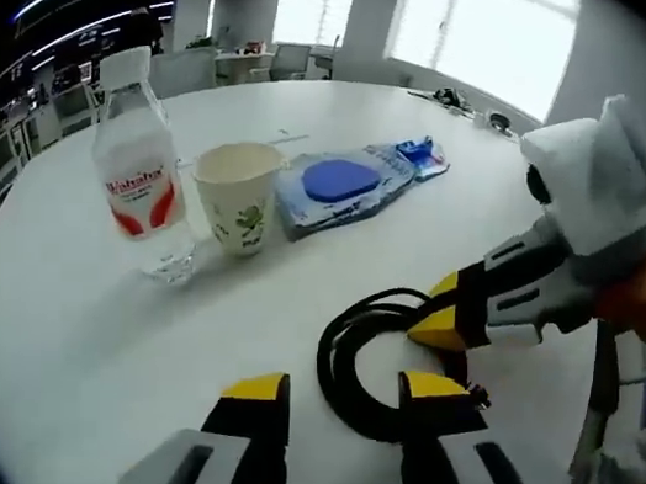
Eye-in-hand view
Measured point to point, the surface at x=296, y=217 and the surface at x=375, y=68 are 2.87 m apart.
Compared with the surface at x=519, y=106, the surface at x=375, y=68 is farther from the lens by 0.89 m.
The range from the camera to the surface at x=207, y=463 is 0.04 m.
The z-distance from the camera to the surface at x=413, y=237 is 0.27 m.
